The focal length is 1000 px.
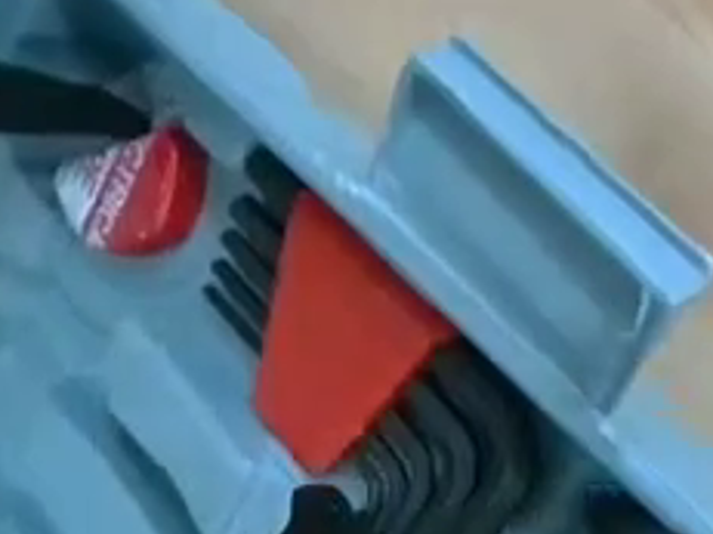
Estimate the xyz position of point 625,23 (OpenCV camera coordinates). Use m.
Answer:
(0.033, -0.029, 0.125)

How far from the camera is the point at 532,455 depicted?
0.408 feet

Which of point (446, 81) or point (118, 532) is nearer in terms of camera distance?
point (446, 81)

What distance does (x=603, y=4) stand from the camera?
0.127m

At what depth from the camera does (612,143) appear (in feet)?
0.416

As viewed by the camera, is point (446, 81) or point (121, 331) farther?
point (121, 331)

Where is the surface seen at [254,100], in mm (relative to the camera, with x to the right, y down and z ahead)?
(-13, -21, 132)

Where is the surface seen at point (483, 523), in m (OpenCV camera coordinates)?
(0.016, 0.033, 0.125)

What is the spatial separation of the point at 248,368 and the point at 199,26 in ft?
0.164

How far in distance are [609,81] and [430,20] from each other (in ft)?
0.097

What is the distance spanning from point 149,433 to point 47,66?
62 millimetres

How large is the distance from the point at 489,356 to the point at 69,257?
0.089 metres

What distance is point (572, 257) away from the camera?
4.18 inches

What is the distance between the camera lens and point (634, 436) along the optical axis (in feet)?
0.349

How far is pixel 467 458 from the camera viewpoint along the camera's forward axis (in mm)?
124

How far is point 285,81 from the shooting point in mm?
140

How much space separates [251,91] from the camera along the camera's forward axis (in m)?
0.134

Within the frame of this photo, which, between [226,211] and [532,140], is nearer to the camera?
[532,140]

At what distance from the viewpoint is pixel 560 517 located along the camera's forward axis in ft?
0.410

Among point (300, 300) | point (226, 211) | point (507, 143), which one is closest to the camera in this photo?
point (507, 143)

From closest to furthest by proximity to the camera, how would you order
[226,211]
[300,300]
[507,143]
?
[507,143] → [300,300] → [226,211]

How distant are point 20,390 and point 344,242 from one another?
0.087 metres

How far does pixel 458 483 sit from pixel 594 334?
0.030 metres
